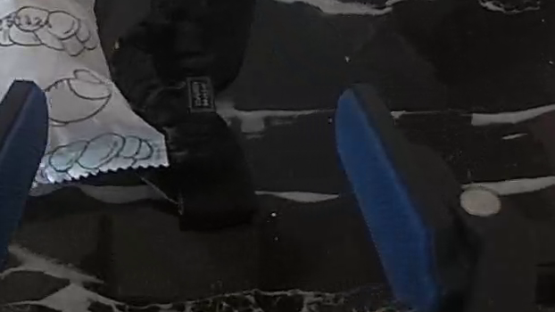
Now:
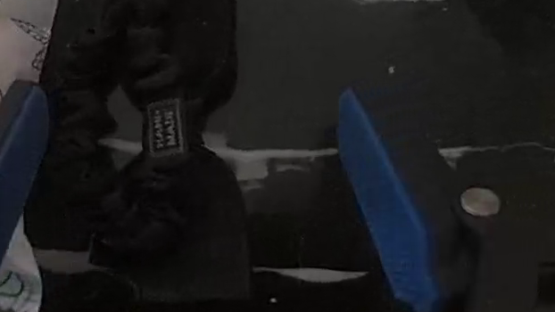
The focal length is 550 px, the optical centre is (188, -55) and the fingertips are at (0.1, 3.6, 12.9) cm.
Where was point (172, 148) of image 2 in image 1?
[205, 108]
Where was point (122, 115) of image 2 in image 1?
[167, 83]
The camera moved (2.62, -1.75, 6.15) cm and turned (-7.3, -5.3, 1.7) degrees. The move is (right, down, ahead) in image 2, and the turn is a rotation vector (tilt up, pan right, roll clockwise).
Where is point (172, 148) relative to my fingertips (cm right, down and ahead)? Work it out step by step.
Same point in image 1: (205, 108)
Lens distortion: small
Corrected for the turn = (205, 108) rotated by (7.3, 5.3, -1.7) degrees = (259, 34)
Parallax in y = 34 - 148 = -114 px
Pixels from centre = 34 - (-55) = 89 px
Depth = (focal length · move down - pixels from centre · move ahead) / parallax = (550 · (-1.75) - 89 · 6.15) / (-114) = (-962.5 - 547.35) / (-114) = -1509.85 / (-114) = 13.2 cm
Right of the camera ≈ -0.4 cm
Down from the camera ≈ 5.1 cm
From the fingertips = (right, down, depth) - fingertips = (-0.4, 5.1, 13.2) - (0.1, 3.6, 12.9) = (-0.5, 1.5, 0.3) cm
Would closing now pinch that exact spot? maybe
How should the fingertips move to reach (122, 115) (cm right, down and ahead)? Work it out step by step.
Same point in image 1: (167, 83)
Lens distortion: small
Corrected for the turn = (167, 83) rotated by (7.3, 5.3, -1.7) degrees = (221, 10)
Parallax in y = 10 - 115 = -105 px
Pixels from centre = 10 - (-55) = 65 px
Depth = (focal length · move down - pixels from centre · move ahead) / parallax = (550 · (-1.75) - 65 · 6.15) / (-105) = (-962.5 - 399.75) / (-105) = -1362.25 / (-105) = 13.0 cm
Right of the camera ≈ -1.6 cm
Down from the camera ≈ 4.2 cm
From the fingertips = (right, down, depth) - fingertips = (-1.6, 4.2, 13.0) - (0.1, 3.6, 12.9) = (-1.7, 0.6, 0.1) cm
Would closing now pinch that exact spot? yes
